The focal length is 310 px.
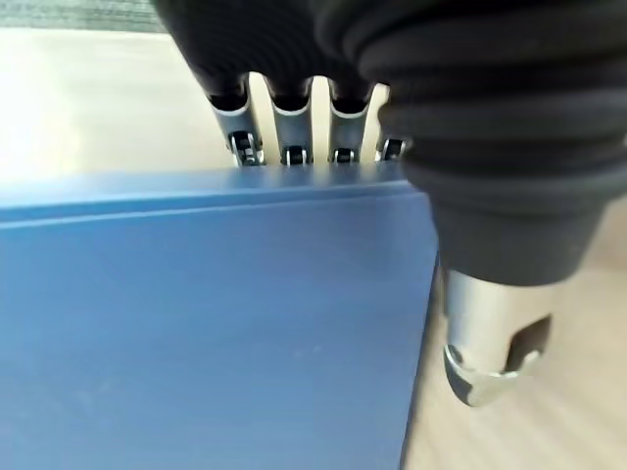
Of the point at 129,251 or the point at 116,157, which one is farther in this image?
the point at 116,157

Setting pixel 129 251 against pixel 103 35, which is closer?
pixel 129 251

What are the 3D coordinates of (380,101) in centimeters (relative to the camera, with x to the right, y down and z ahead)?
(2.7, -7.0, 14.2)

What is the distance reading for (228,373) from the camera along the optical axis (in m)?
0.121

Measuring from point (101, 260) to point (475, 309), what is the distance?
102 millimetres

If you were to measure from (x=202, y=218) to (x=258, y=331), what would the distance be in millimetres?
46

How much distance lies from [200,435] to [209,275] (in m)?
0.093

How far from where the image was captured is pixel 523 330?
75 millimetres

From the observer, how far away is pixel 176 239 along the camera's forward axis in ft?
0.298

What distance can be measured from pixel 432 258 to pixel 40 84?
17.4 centimetres

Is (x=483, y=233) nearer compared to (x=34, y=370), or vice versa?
(x=483, y=233)

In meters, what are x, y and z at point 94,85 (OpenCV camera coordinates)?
(-0.094, -0.069, 0.127)

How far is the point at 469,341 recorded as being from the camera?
0.082m

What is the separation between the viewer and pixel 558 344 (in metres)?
0.069

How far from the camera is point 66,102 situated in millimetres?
127

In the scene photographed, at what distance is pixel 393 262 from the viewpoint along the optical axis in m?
0.125

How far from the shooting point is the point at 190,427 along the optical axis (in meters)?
0.137
